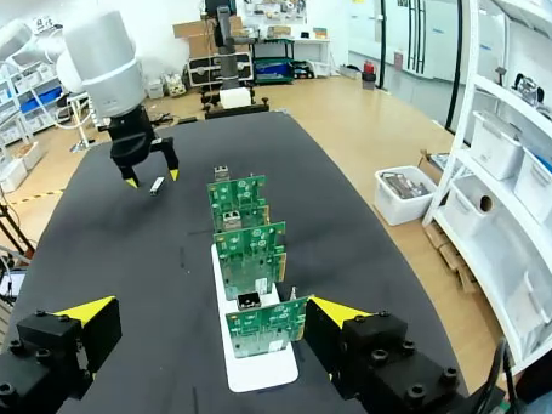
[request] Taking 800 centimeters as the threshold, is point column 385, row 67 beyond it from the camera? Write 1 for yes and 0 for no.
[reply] 0
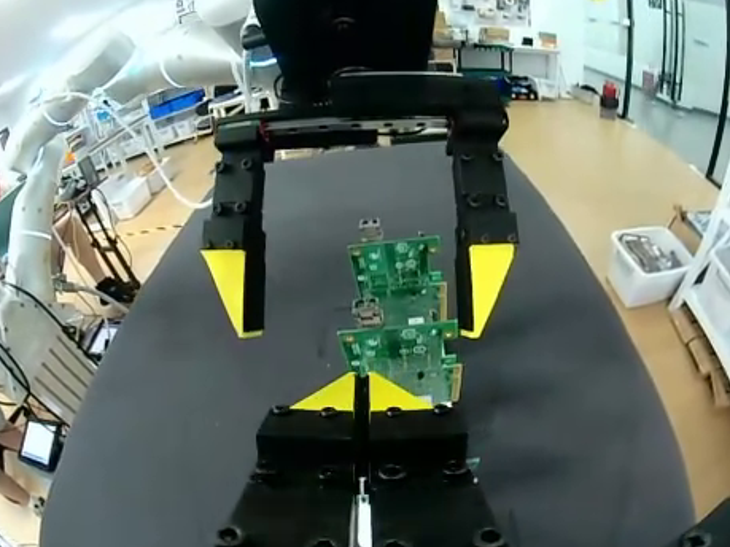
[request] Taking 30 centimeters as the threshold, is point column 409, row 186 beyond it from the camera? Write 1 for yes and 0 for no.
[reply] 1
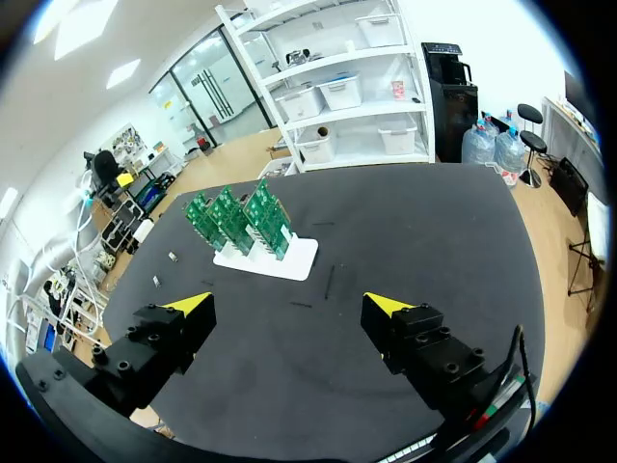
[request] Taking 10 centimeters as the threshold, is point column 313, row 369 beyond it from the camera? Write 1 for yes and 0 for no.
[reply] 1
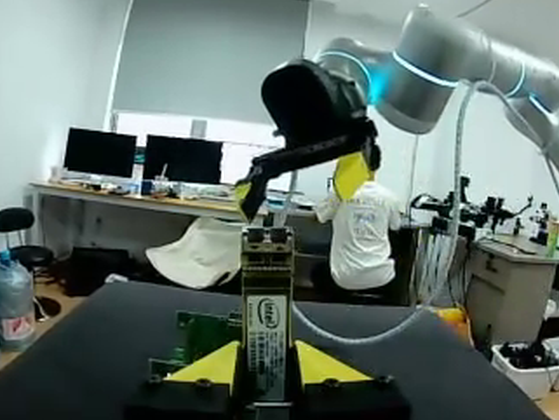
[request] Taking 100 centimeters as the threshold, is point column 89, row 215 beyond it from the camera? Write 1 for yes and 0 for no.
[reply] 1
